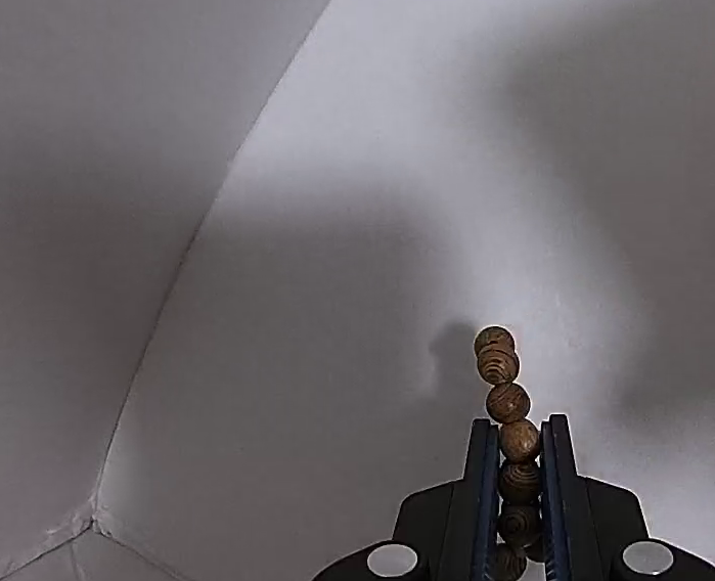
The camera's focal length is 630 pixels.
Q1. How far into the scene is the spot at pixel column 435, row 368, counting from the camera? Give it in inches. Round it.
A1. Roughly 6 in.

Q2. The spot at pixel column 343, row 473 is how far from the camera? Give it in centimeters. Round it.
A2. Roughly 16 cm.

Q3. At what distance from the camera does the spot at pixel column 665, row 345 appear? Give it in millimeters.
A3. Roughly 146 mm.

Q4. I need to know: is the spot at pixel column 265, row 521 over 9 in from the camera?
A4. No.

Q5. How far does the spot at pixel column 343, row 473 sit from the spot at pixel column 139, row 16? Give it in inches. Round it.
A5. Roughly 5 in.

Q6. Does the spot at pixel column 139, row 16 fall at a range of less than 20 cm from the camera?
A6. Yes.

